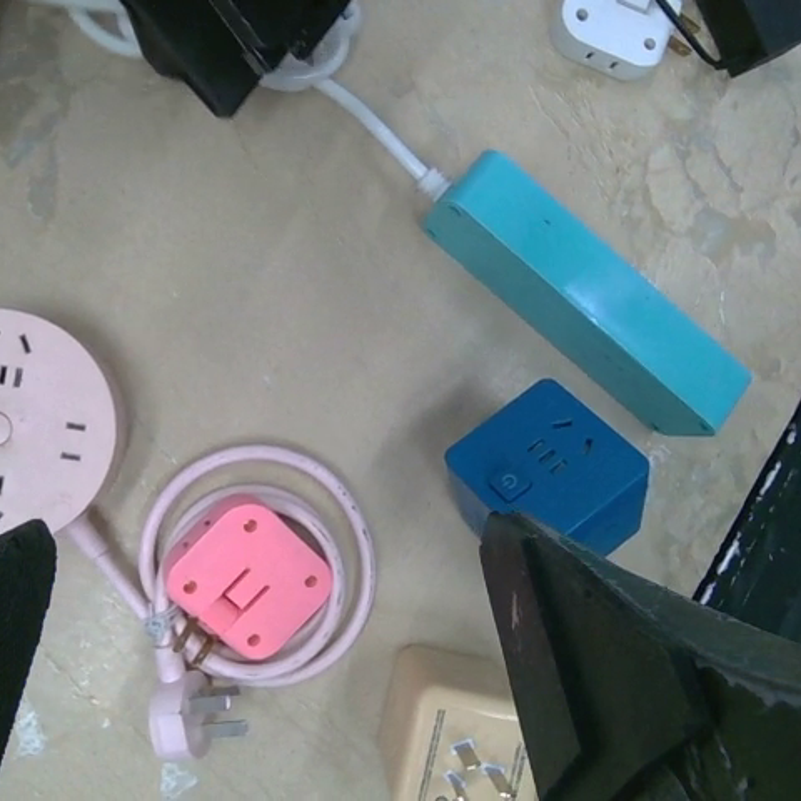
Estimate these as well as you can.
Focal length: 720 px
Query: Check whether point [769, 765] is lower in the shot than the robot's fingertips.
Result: yes
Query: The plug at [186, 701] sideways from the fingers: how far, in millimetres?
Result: left by 48 millimetres
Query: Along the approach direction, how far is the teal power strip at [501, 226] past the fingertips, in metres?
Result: 0.169 metres
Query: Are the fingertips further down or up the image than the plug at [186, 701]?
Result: up
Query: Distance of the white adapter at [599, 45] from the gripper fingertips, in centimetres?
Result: 30.9 centimetres
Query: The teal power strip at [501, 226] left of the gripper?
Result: no
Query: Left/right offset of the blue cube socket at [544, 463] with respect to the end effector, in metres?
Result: right by 0.098 metres
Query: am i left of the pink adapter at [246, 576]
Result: no
